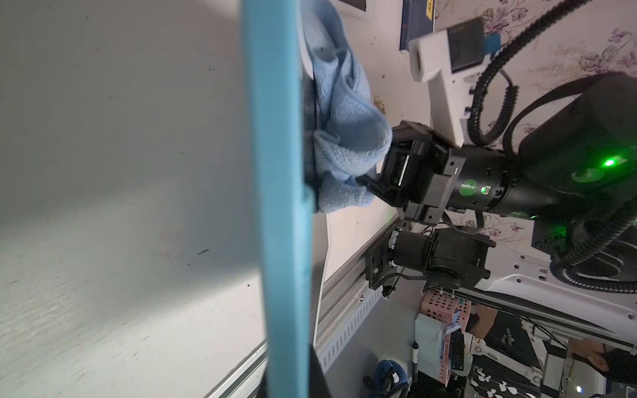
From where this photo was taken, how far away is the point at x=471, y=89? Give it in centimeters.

roughly 22.5cm

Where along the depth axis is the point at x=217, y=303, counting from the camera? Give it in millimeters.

roughly 215mm

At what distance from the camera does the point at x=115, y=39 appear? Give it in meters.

roughly 0.141m

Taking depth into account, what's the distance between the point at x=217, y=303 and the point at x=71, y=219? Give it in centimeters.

roughly 12.2cm

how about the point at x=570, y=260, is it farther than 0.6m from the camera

no

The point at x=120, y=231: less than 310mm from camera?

yes

